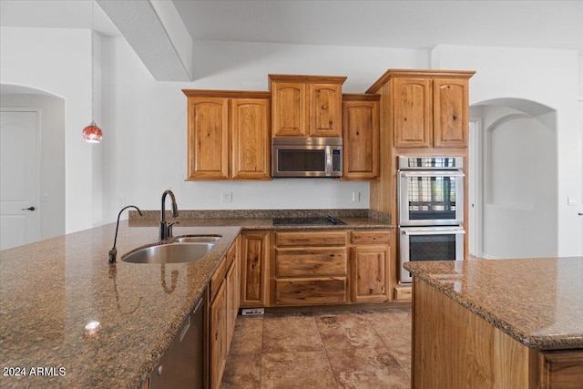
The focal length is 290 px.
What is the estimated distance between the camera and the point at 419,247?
9.52ft

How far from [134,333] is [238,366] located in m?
1.59

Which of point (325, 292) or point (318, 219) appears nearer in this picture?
point (325, 292)

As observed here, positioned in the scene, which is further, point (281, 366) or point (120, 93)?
point (120, 93)

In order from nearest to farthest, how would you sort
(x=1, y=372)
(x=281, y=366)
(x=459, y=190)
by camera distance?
(x=1, y=372)
(x=281, y=366)
(x=459, y=190)

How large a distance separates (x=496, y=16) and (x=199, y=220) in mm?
3725

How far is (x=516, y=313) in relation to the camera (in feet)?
2.81

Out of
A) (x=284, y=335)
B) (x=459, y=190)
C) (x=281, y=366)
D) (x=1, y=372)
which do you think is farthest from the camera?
(x=459, y=190)

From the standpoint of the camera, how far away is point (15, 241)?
3988 mm

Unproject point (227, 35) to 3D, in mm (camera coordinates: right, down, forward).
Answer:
(-722, -1791, 3217)

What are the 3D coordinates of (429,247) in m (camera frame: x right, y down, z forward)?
(1.41, 0.54, 2.92)

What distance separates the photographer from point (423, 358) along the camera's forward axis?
130 cm

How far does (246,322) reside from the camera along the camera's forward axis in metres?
2.69

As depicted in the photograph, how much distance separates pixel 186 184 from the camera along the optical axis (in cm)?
334

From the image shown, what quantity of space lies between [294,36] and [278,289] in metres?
2.77

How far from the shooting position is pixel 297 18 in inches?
115

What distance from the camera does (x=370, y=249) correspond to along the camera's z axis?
9.46ft

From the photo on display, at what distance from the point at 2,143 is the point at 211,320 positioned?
4.56m

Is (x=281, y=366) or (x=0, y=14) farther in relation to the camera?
(x=0, y=14)

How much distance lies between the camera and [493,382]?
90 centimetres

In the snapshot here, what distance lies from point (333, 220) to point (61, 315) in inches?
104

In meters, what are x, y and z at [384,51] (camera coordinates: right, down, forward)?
(1.15, -1.76, 3.53)

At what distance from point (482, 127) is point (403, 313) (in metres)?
3.81
